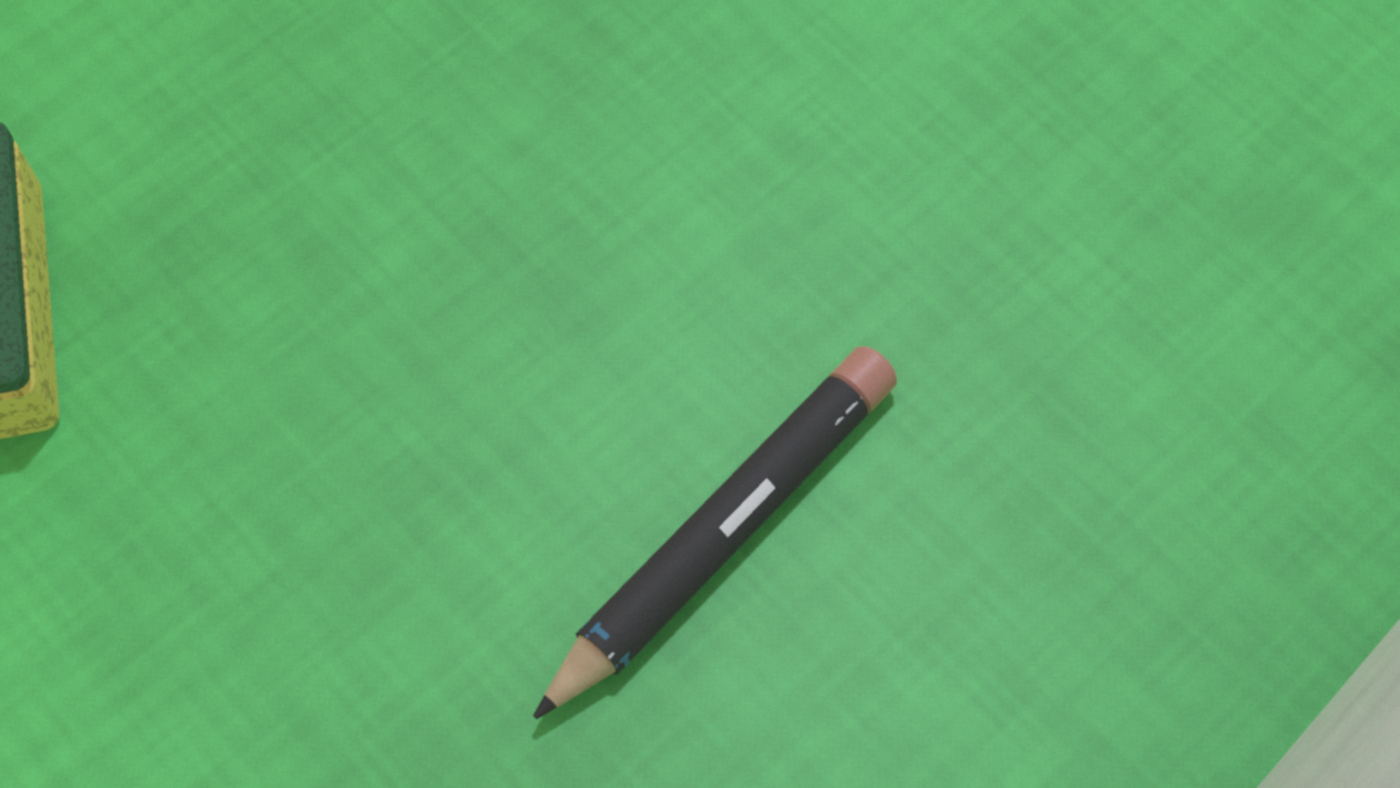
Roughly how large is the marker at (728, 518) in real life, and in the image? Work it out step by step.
Real span ≈ 10.8 cm
Endpoints: (534, 717), (885, 358)
Apparent span = √((885 − 534)² + (717 − 358)²) = 502 px
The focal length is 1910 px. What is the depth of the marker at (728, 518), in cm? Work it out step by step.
Depth = focal length × real span ÷ apparent span = 1910 × 10.8 ÷ 502 = 41.1 cm
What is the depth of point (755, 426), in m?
0.421
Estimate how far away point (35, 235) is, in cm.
43.1
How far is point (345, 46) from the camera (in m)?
0.466
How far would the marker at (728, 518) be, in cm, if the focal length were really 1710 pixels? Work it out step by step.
Depth = focal length × real span ÷ apparent span = 1710 × 10.8 ÷ 502 = 36.8 cm
